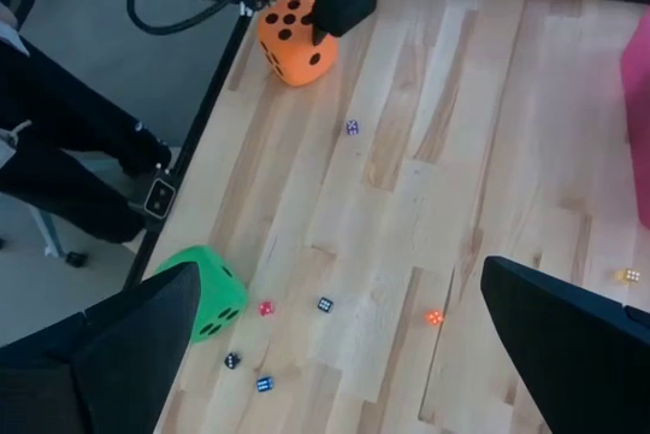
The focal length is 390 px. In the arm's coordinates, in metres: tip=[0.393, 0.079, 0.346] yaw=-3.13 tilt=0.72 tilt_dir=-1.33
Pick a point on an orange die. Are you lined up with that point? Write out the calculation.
Orange die: at (300, 60)
Where the gripper would land if lowered straight down: (384, 334)
Gap right in the picture: about -0.082 m
Gap up in the picture: about 0.319 m
Picture right, in the arm's axes = (cos(yaw), sin(yaw)) = (cos(-3.13), sin(-3.13)) = (-1.000, -0.012)
Picture up, in the arm's axes = (-sin(yaw), cos(yaw)) = (0.012, -1.000)
Move = gap right * picture right + gap up * picture up = -0.082 * (-1.000, -0.012) + 0.319 * (0.012, -1.000) = (0.086, -0.318) m
Goal = tip + move = (0.393, 0.079) + (0.086, -0.318) = (0.479, -0.239) m
Length of the move = sqrt(0.086^2 + (-0.318)^2) = 0.329 m
Lined up (within 0.02 m)? 0.329 >= 0.02, so no
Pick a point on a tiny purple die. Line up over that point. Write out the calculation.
Tiny purple die: at (352, 122)
Where the gripper would land if lowered straight down: (384, 334)
Gap right in the picture: about -0.027 m
Gap up in the picture: about 0.263 m
Picture right, in the arm's axes = (cos(yaw), sin(yaw)) = (cos(-3.13), sin(-3.13)) = (-1.000, -0.012)
Picture up, in the arm's axes = (-sin(yaw), cos(yaw)) = (0.012, -1.000)
Move = gap right * picture right + gap up * picture up = -0.027 * (-1.000, -0.012) + 0.263 * (0.012, -1.000) = (0.030, -0.263) m
Goal = tip + move = (0.393, 0.079) + (0.030, -0.263) = (0.423, -0.184) m
Length of the move = sqrt(0.030^2 + (-0.263)^2) = 0.265 m
Lined up before moving (within 0.02 m)? 0.265 >= 0.02, so no
